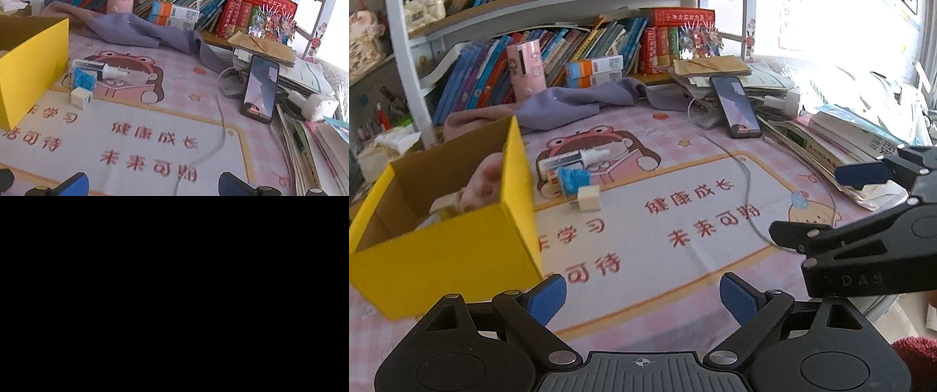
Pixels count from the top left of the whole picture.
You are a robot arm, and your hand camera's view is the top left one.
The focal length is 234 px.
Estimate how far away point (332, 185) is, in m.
0.27
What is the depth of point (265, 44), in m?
0.55
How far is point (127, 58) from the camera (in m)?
0.55
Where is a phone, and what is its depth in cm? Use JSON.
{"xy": [259, 90], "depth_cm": 45.9}
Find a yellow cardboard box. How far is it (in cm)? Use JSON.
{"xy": [32, 68], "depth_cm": 32.8}
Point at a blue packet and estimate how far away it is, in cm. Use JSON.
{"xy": [84, 79], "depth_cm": 39.5}
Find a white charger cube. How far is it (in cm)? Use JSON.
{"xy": [82, 98], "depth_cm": 36.4}
